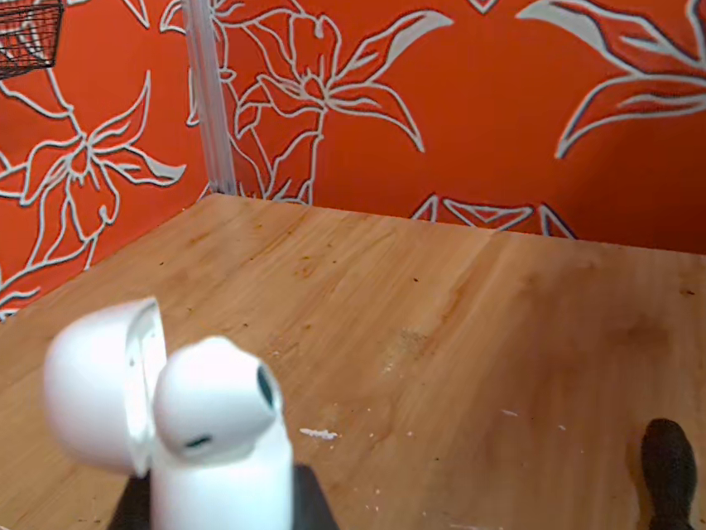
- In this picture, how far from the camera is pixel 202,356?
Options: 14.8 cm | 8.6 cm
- 8.6 cm
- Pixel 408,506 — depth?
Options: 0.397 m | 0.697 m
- 0.397 m
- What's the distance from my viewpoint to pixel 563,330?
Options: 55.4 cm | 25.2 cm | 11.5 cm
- 55.4 cm
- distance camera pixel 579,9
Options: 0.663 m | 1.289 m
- 0.663 m
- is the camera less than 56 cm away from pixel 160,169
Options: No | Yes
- No
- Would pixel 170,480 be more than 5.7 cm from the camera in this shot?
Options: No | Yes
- Yes
